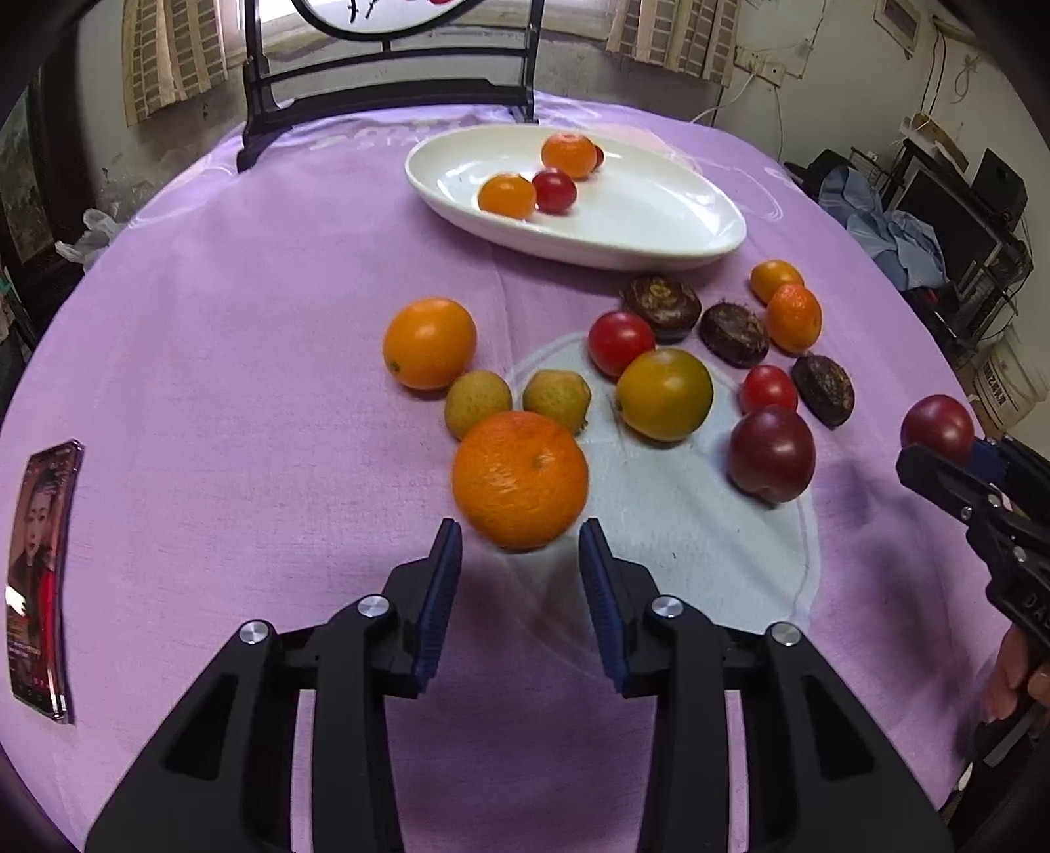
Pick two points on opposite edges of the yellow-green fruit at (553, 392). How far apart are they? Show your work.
Actual size ~ 2.4 cm
Opposite edges: (529, 380), (587, 410)
Size in the image = sqrt((587 - 529)**2 + (410 - 380)**2) = 65 px
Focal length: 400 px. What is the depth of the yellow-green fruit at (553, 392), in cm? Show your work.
Depth = focal length * actual size / size in the image = 400 * 2.4 / 65 = 14.8 cm
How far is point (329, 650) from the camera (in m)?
0.062
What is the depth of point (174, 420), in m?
0.144
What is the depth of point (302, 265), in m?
0.208
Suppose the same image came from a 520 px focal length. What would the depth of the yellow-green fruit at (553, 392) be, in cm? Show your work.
Depth = focal length * actual size / size in the image = 520 * 2.4 / 65 = 19.2 cm
